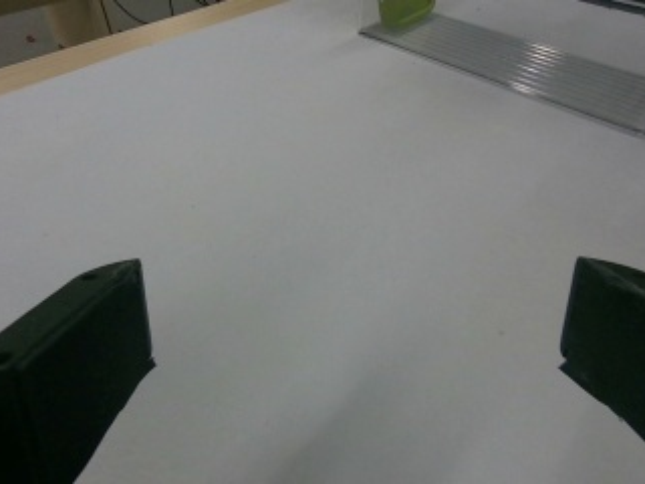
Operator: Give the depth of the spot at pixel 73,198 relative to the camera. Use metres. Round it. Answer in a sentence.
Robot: The spot at pixel 73,198 sits about 0.24 meters away.
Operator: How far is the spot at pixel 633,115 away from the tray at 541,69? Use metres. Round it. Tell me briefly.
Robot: 0.08 meters
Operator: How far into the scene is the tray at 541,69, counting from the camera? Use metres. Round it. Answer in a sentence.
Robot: It's roughly 0.35 meters from the lens.
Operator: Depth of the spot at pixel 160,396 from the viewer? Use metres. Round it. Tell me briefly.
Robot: About 0.16 meters.
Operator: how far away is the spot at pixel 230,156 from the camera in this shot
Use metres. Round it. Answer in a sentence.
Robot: That's 0.27 meters.
